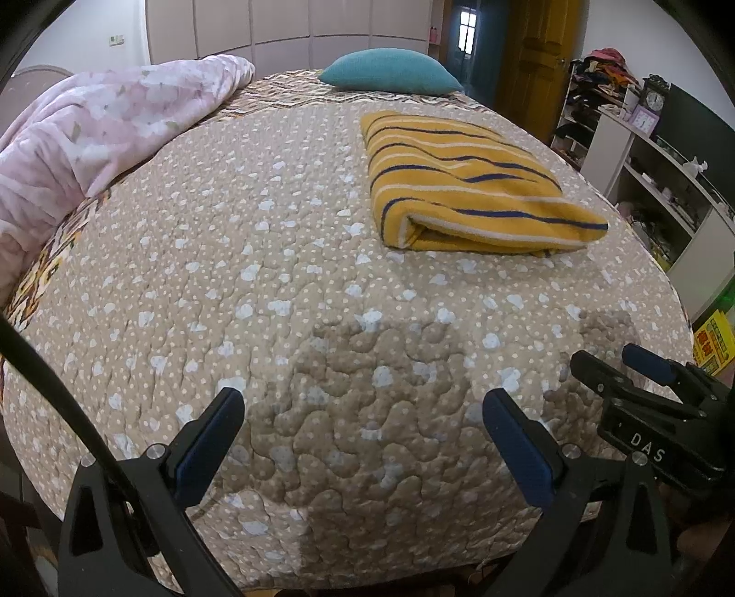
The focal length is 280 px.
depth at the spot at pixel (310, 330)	17.1 cm
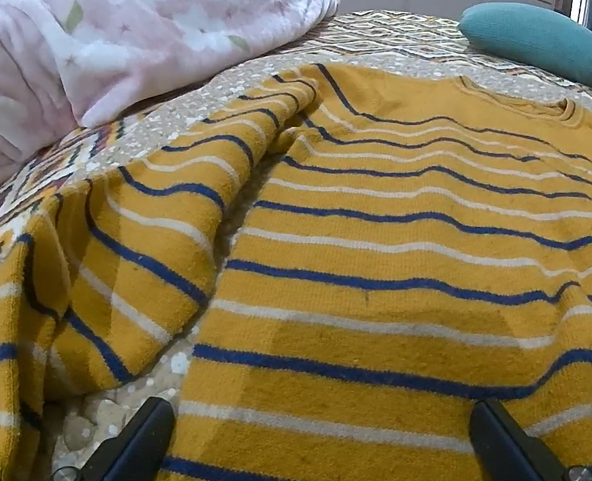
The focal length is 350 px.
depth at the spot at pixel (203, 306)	13.5 cm
